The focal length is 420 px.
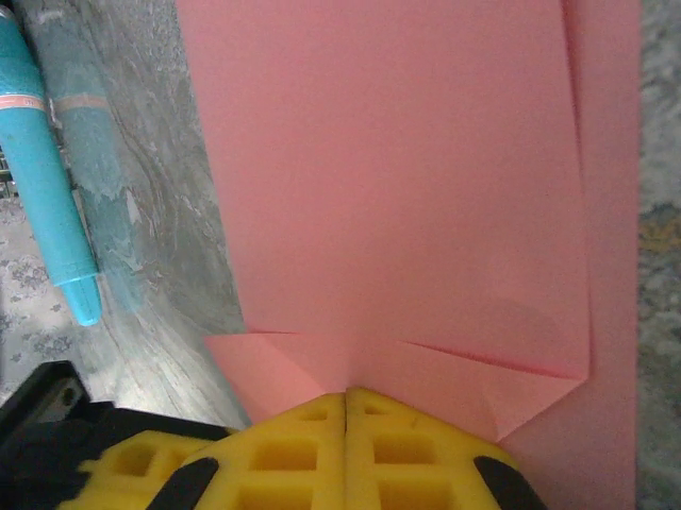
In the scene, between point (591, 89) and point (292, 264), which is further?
point (292, 264)

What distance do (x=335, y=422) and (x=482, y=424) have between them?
0.086 ft

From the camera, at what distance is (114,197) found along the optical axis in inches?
9.05

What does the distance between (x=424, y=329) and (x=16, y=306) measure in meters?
0.74

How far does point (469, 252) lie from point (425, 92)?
27 mm

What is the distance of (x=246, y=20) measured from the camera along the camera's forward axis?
0.10 metres

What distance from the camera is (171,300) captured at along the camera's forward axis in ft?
0.63

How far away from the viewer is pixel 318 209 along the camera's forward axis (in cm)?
9.5

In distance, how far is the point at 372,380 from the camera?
0.306ft

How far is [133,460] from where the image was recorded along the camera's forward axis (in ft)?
0.39

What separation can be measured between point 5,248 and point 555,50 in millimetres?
769

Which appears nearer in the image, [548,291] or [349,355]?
[548,291]

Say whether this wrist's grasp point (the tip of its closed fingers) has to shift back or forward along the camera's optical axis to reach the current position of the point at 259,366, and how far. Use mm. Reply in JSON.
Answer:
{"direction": "forward", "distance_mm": 43}

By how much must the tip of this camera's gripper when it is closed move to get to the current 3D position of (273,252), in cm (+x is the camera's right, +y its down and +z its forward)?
(-2.0, -3.6, 2.0)

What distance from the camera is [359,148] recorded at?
0.08m

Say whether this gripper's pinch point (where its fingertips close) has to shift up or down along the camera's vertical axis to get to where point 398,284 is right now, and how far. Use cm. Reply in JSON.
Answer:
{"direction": "up", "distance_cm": 3.0}

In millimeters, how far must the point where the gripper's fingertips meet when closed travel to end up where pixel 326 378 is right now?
15

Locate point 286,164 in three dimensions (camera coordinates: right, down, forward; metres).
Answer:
(-0.013, -0.022, 0.100)

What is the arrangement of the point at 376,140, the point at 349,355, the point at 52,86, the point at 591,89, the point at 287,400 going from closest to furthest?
the point at 591,89 < the point at 376,140 < the point at 349,355 < the point at 287,400 < the point at 52,86

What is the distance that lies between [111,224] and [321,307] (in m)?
0.21

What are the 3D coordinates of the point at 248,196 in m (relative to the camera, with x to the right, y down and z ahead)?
(-0.026, -0.017, 0.116)

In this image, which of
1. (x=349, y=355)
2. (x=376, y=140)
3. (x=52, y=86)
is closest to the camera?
(x=376, y=140)

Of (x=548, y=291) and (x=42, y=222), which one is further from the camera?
(x=42, y=222)

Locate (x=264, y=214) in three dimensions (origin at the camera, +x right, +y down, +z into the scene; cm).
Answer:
(-2.1, -1.1, 11.2)

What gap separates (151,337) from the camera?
24.2cm

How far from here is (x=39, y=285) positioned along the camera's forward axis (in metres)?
0.64

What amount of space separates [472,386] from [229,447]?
43 mm
